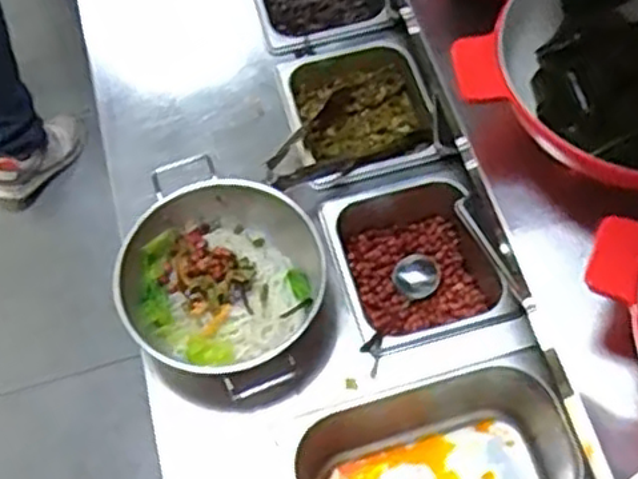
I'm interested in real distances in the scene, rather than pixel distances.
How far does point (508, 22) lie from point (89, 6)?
2.469 feet

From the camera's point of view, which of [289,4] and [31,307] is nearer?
[289,4]

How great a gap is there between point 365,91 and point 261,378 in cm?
40.1

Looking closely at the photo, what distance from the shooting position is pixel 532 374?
2.443 feet

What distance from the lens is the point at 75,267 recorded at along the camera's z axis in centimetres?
160.3

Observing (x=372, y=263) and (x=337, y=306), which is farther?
(x=372, y=263)

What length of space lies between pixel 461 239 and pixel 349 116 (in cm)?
19.5

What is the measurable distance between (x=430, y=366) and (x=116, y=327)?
921 mm

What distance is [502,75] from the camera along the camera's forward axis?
569 millimetres

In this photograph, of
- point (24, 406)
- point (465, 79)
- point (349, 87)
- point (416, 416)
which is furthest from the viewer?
point (24, 406)

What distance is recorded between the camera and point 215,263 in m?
0.77

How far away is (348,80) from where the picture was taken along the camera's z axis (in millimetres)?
951

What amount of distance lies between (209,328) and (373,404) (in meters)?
0.16

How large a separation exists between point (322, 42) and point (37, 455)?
958mm

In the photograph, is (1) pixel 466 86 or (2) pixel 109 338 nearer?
(1) pixel 466 86

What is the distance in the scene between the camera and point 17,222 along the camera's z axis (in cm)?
169.2

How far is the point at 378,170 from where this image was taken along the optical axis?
2.837 feet

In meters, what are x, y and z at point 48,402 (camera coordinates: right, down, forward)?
(-0.489, 0.294, 1.521)

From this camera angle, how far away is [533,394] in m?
0.78

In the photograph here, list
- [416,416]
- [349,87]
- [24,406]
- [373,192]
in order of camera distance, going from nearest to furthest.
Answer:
1. [416,416]
2. [373,192]
3. [349,87]
4. [24,406]

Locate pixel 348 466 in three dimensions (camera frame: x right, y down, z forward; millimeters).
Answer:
(28, 216, 800)

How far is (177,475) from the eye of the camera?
0.70m

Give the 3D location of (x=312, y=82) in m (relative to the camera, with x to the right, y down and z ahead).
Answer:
(-0.008, -0.179, 0.947)
